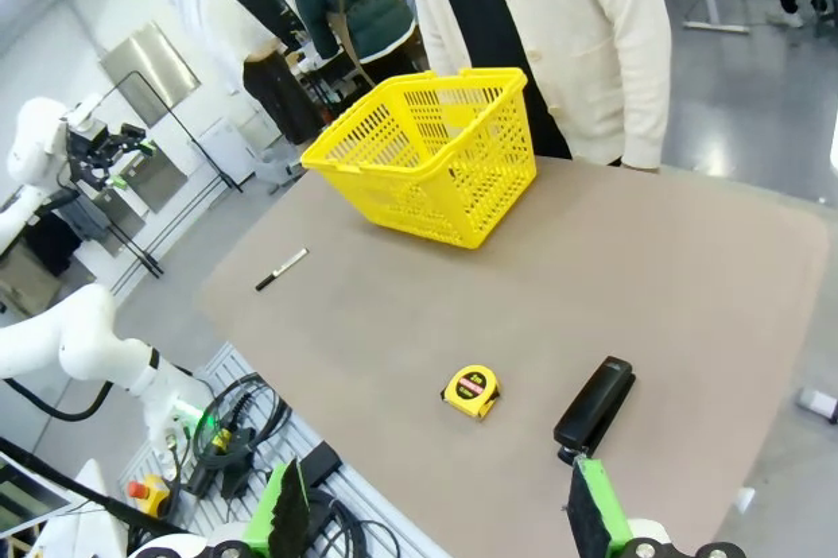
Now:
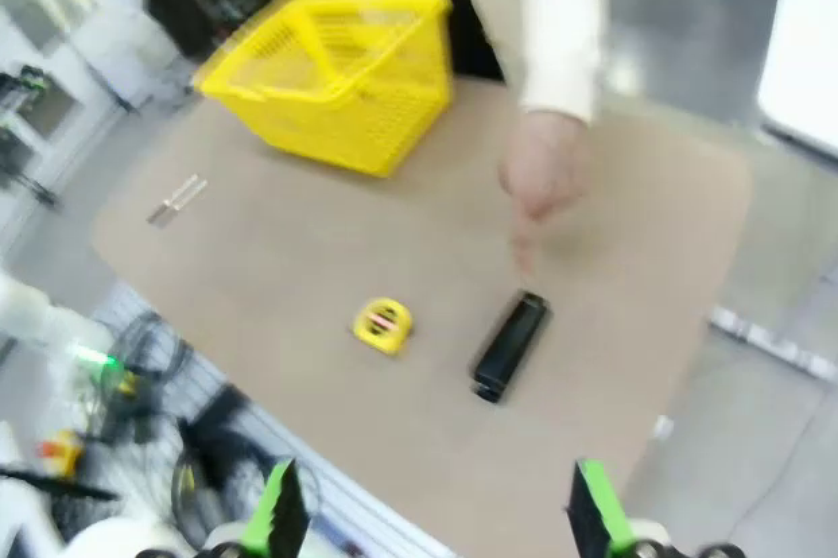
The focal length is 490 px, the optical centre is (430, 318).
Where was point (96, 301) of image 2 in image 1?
[199, 362]
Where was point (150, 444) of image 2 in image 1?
[236, 498]
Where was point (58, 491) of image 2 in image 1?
[136, 523]
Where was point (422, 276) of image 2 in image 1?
[510, 344]
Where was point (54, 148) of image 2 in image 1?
[155, 215]
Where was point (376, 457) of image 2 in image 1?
[457, 517]
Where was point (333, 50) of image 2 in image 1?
[425, 129]
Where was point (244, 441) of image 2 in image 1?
[330, 500]
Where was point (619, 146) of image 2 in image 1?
[699, 211]
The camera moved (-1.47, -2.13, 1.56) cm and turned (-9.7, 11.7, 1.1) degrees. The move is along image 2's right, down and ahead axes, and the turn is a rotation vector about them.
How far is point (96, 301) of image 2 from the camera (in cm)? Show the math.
Same point in image 1: (199, 362)
Lens distortion: too large to triangulate
Estimated depth ≈ 229.2 cm
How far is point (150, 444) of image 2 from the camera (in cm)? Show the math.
Same point in image 1: (236, 498)
Lens distortion: too large to triangulate
Estimated depth ≈ 79.3 cm
